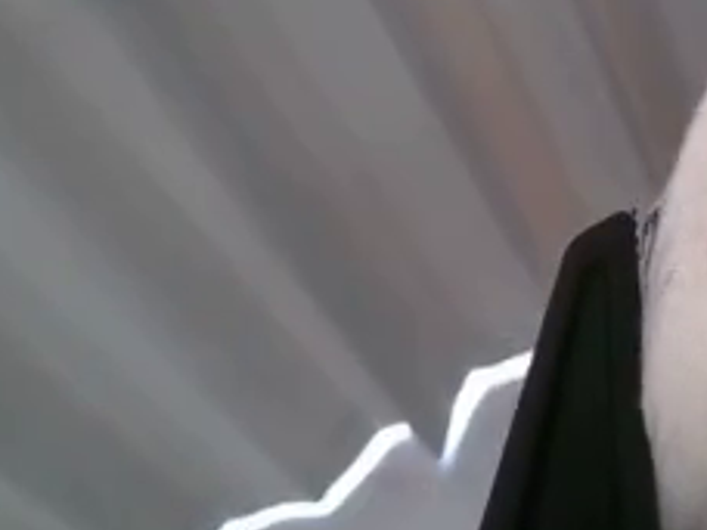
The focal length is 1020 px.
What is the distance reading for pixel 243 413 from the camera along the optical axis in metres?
1.27

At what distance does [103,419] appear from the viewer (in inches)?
48.39

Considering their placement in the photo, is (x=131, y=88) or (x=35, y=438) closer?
(x=131, y=88)

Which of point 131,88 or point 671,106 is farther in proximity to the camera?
point 671,106

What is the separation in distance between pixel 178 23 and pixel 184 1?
0.02 meters

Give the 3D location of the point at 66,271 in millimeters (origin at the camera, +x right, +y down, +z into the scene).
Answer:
(-282, 7, 1104)

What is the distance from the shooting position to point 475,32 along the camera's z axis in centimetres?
107.4

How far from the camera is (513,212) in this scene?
1213 millimetres

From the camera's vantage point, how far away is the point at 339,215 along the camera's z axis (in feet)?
3.79

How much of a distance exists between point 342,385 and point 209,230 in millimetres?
287

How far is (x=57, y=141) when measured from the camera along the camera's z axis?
1026 mm

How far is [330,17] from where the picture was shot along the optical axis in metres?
1.02

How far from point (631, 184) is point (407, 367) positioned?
1.204 feet

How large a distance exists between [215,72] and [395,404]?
1.654 ft

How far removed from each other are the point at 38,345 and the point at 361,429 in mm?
410

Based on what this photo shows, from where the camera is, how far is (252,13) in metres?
1.00

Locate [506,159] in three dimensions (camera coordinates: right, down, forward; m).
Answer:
(0.182, -0.123, 1.172)

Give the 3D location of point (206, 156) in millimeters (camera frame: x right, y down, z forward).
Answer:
(-141, -109, 1069)

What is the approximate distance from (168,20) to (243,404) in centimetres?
48.3

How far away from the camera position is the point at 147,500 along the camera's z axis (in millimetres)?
1316
